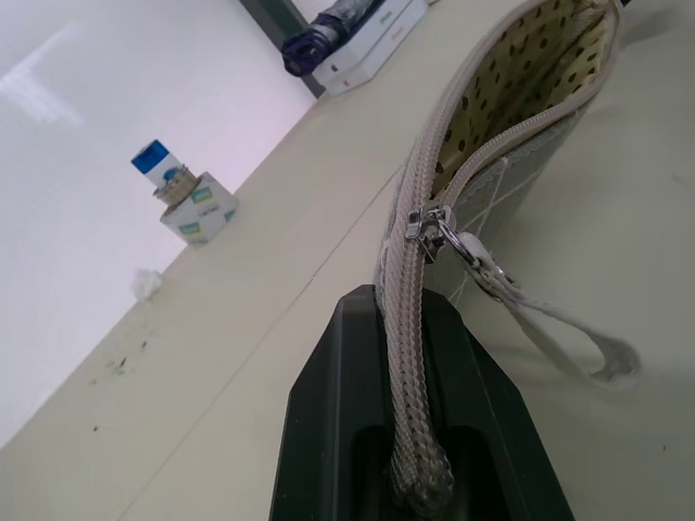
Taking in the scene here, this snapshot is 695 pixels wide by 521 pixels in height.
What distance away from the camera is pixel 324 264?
32.3 cm

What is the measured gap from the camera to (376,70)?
1.868 feet

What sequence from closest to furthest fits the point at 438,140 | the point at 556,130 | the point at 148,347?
the point at 438,140 < the point at 556,130 < the point at 148,347

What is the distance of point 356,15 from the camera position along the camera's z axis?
565 millimetres

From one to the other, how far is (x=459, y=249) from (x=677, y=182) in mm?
137

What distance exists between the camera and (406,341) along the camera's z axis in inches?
2.61

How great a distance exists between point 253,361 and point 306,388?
247mm

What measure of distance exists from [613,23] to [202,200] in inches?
18.99

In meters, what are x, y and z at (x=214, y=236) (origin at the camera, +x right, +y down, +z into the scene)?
(-0.171, -0.036, 0.554)

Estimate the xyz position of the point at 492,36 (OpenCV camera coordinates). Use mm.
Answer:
(39, -60, 112)

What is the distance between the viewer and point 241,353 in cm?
31.6

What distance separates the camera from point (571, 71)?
13.6cm

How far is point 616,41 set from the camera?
0.132 meters

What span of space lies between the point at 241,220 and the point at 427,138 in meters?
0.464

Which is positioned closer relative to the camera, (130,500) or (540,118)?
(540,118)

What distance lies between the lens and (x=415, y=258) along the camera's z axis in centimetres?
7.4

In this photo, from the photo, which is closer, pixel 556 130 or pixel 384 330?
pixel 384 330
